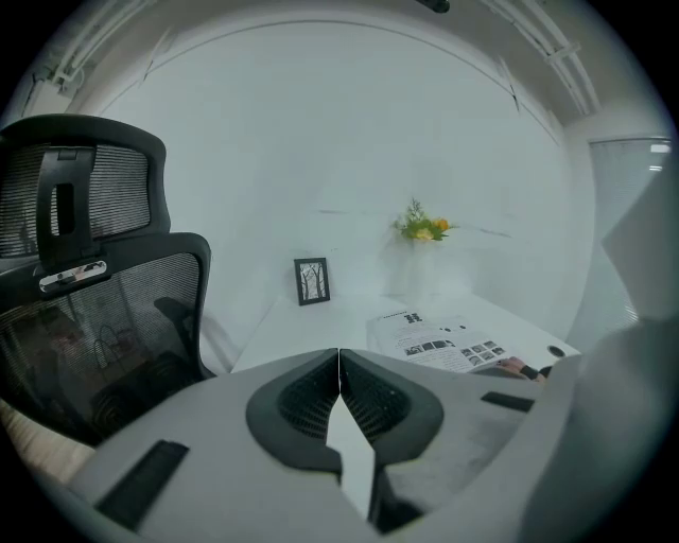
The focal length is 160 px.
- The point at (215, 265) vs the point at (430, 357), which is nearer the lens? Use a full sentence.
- Of the point at (215, 265) and the point at (430, 357), nearest the camera position is the point at (430, 357).
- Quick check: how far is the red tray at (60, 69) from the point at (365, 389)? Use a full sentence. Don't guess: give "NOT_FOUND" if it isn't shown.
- NOT_FOUND
